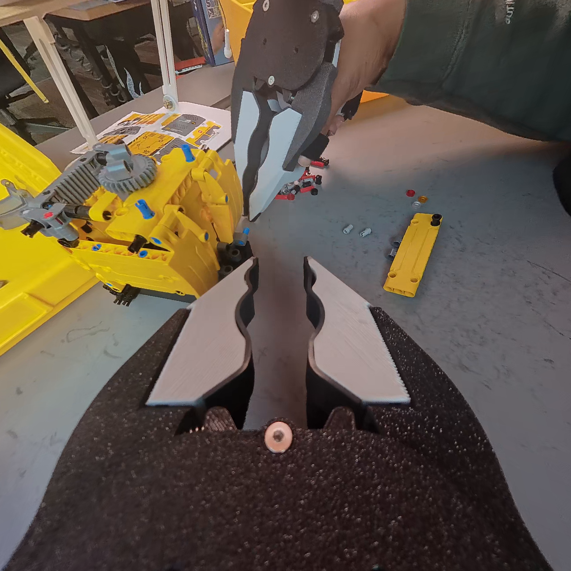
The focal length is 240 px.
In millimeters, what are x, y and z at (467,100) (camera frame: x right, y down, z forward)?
(171, -174, 225)

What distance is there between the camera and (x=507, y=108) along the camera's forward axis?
0.23 meters

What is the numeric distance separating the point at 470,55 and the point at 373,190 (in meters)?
0.12

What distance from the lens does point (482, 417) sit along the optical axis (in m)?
0.15

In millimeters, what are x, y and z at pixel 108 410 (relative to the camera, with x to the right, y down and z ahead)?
(-45, 32, 60)

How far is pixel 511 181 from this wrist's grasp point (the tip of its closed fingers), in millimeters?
281

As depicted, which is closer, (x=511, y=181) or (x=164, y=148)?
(x=511, y=181)

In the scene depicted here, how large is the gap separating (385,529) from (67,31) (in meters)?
2.39

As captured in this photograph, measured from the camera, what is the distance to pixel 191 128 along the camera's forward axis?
33.7 centimetres

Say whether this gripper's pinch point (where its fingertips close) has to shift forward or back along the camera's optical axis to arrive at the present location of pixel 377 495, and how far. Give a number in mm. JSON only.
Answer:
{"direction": "back", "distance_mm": 109}

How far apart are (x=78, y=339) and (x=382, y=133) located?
1.334 ft

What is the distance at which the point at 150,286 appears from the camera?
0.522 ft

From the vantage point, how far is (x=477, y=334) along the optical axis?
175 mm

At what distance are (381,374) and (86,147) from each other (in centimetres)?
47.5

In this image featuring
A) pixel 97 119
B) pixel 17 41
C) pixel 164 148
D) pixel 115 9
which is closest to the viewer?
pixel 164 148

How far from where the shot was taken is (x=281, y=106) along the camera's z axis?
8.31 inches

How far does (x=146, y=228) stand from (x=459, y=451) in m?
0.14

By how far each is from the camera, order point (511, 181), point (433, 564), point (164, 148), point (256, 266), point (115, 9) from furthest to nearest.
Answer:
point (115, 9) → point (164, 148) → point (511, 181) → point (256, 266) → point (433, 564)

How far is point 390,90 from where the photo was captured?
226 millimetres

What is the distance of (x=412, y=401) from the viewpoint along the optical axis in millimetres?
64

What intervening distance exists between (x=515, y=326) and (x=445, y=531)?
197 millimetres

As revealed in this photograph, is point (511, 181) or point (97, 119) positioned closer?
point (511, 181)

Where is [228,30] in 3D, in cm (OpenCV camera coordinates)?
(-9.8, -43.4, 40.9)

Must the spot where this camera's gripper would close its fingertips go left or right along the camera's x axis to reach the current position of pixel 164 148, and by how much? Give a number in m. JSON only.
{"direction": "left", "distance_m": 0.158}

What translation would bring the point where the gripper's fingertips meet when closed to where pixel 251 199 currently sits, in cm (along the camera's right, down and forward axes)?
(-3.2, -6.7, 7.3)

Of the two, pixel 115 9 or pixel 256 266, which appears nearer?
pixel 256 266

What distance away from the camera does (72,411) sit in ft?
0.54
